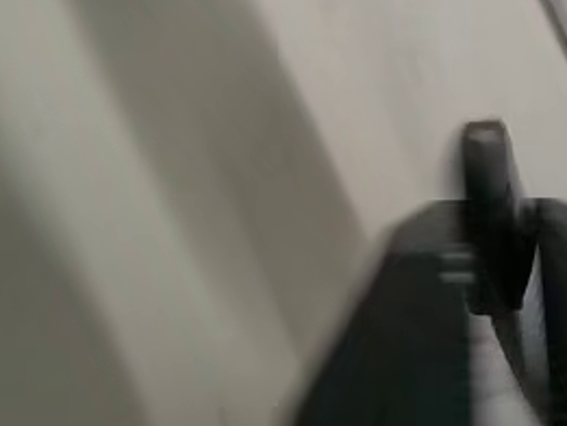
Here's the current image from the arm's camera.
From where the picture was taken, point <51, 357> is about 4.6 in away.
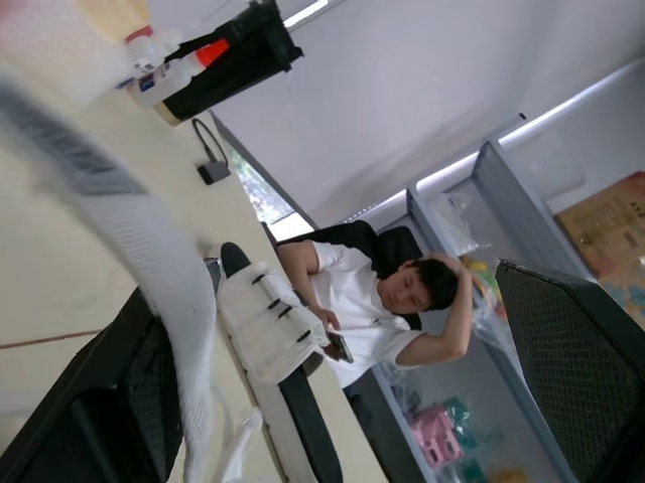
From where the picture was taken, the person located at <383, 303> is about 50.5 in away.
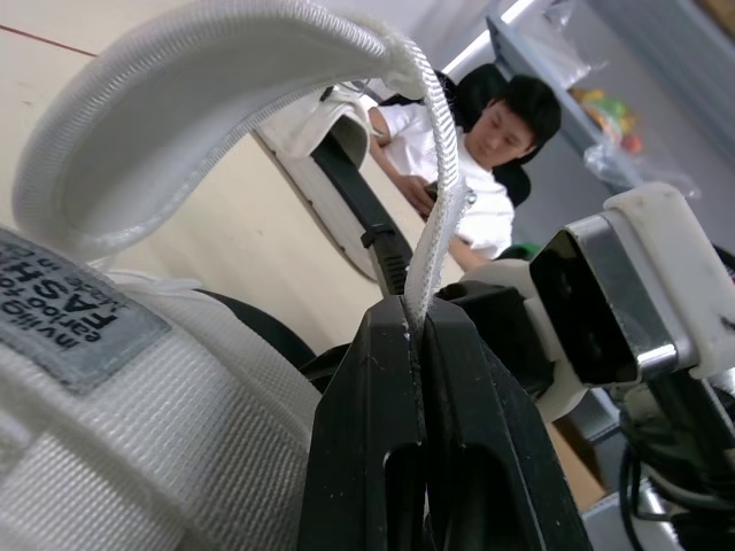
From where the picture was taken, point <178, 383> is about 2.8 in away.
